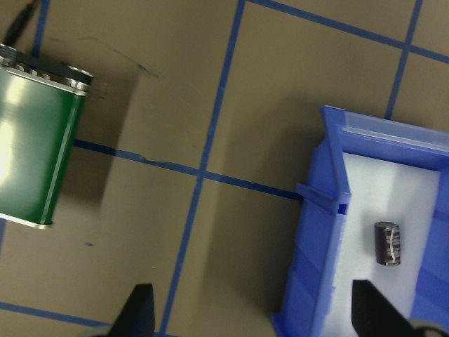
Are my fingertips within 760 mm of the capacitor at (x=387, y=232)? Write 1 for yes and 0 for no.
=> 1
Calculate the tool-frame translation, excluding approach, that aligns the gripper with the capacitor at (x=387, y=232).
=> 202 mm to the right and 51 mm down
